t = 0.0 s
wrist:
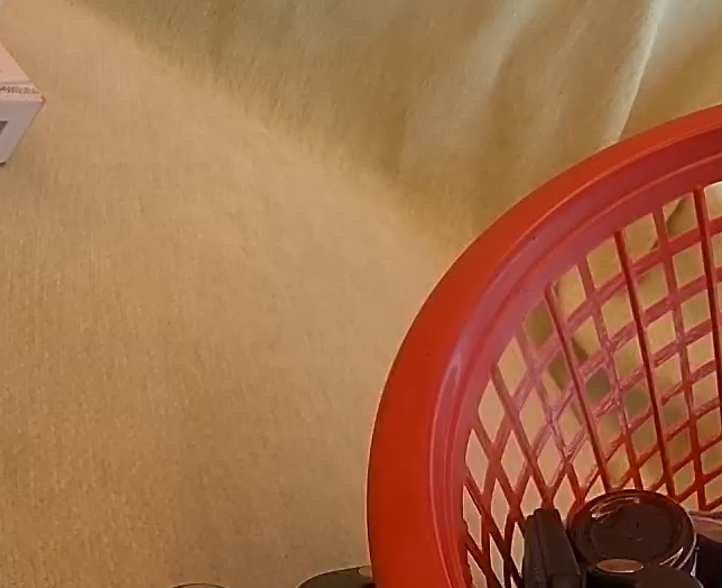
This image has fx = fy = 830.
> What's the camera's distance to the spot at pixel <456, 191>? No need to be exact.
61 centimetres.
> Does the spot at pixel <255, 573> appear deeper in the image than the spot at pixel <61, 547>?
Yes.
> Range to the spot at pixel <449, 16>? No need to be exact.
53 centimetres.
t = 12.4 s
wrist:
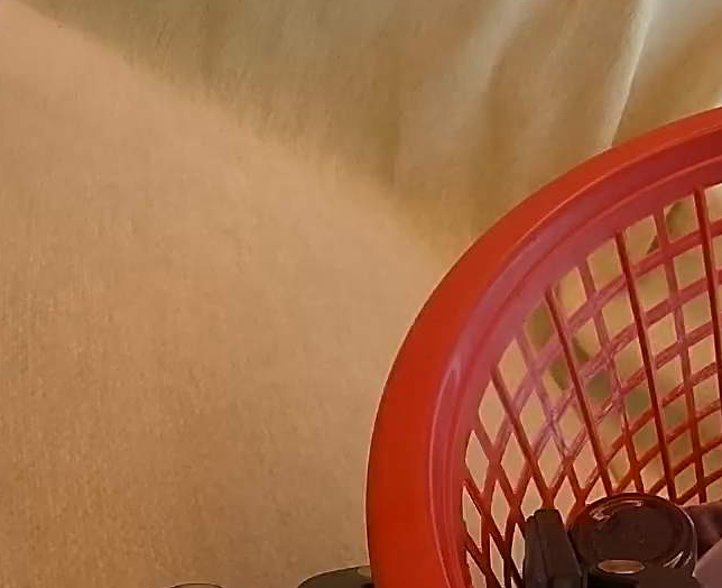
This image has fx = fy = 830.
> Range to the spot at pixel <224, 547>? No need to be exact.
28 centimetres.
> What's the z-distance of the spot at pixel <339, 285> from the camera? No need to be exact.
50 centimetres.
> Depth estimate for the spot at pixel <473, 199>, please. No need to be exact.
64 centimetres.
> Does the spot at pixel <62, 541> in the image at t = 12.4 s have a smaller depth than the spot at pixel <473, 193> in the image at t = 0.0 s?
Yes.
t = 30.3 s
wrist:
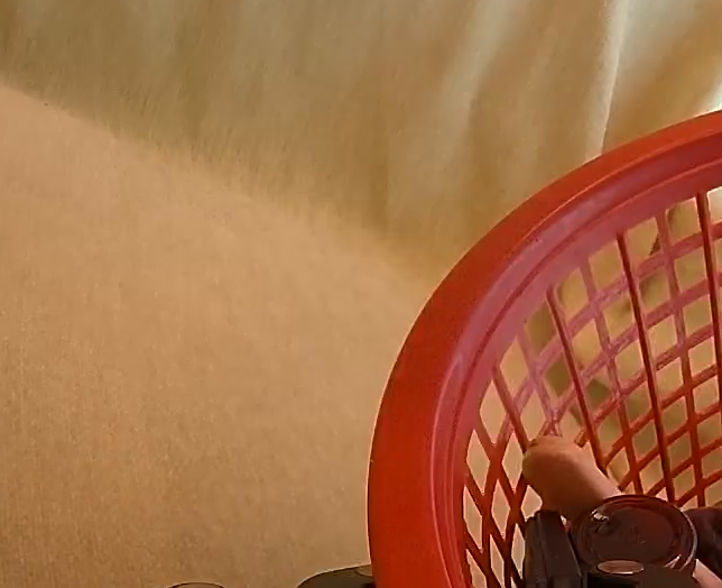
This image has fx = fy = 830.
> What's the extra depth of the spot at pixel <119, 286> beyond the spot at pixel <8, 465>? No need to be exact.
14 centimetres.
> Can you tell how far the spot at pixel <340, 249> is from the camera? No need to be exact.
61 centimetres.
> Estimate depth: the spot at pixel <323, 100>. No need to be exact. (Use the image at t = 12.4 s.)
58 centimetres.
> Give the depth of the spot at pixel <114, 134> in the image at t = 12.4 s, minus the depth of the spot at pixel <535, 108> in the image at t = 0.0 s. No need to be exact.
-12 centimetres.
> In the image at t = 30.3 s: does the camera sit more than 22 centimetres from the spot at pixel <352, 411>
Yes.
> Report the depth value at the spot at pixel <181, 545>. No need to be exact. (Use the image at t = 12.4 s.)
26 centimetres.
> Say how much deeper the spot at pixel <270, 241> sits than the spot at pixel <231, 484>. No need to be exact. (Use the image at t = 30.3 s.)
23 centimetres.
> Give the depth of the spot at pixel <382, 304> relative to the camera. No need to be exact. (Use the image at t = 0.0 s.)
48 centimetres.
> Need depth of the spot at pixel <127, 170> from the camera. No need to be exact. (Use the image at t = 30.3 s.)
52 centimetres.
